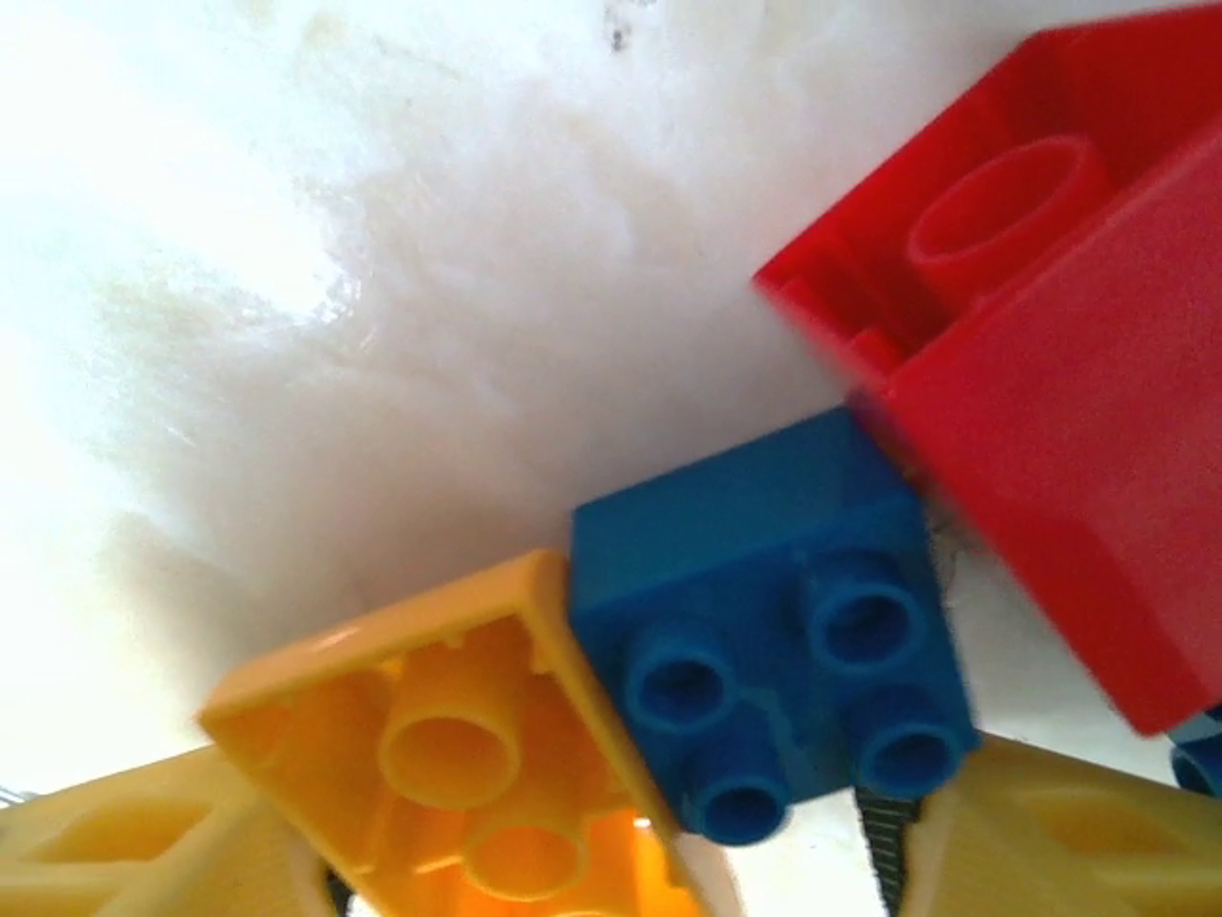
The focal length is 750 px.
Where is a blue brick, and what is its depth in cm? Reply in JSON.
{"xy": [774, 640], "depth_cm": 6.4}
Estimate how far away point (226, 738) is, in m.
0.062
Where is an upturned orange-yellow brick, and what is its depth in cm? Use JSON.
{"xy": [449, 736], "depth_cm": 6.8}
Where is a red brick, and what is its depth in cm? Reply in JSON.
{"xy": [1060, 325], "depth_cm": 4.5}
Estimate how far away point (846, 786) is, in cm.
7.1
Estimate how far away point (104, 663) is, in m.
0.089
